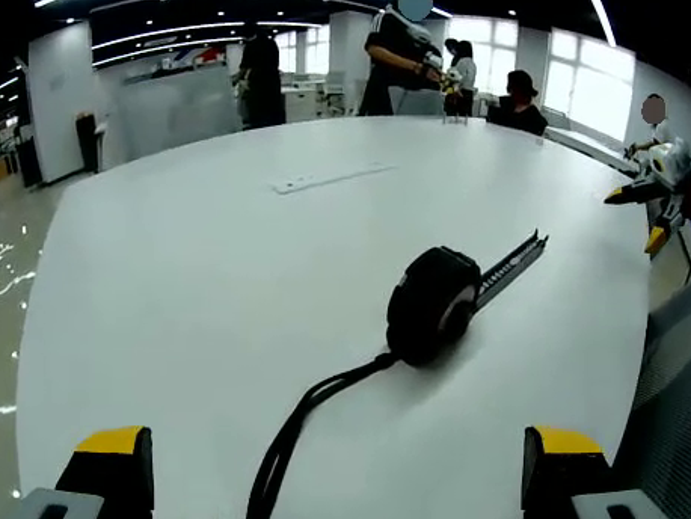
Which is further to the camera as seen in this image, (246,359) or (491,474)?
(246,359)

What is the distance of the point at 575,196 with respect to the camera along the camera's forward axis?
2.290 feet

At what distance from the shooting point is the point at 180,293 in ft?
1.030

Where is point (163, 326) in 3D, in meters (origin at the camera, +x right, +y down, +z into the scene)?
(-0.178, 0.062, 0.271)

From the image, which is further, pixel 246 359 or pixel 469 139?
pixel 469 139

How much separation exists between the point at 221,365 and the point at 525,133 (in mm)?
2086

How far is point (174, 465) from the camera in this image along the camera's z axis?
0.532 feet

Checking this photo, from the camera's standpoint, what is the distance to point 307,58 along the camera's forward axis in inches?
217.72

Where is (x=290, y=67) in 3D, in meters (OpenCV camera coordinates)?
(-1.131, -3.982, 5.659)

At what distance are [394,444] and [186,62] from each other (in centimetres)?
687.4

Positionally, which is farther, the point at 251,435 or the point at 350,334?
the point at 350,334

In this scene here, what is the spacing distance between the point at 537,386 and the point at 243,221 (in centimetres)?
42.4

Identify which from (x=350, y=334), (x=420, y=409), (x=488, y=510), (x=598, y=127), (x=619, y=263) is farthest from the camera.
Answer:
(x=598, y=127)

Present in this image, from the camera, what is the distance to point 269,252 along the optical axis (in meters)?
0.384

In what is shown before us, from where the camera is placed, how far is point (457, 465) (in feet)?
0.574

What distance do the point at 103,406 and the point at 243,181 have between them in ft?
1.602

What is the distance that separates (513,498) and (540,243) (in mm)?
374

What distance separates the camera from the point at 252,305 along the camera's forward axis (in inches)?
11.97

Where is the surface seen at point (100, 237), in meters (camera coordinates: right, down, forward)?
(-0.406, -0.046, 0.416)

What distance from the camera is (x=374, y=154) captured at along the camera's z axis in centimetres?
77.2

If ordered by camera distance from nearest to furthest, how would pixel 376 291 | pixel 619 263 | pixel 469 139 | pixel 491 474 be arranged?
pixel 491 474, pixel 376 291, pixel 619 263, pixel 469 139

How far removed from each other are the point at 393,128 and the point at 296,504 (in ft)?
3.872

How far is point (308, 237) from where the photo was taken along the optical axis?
0.416 metres
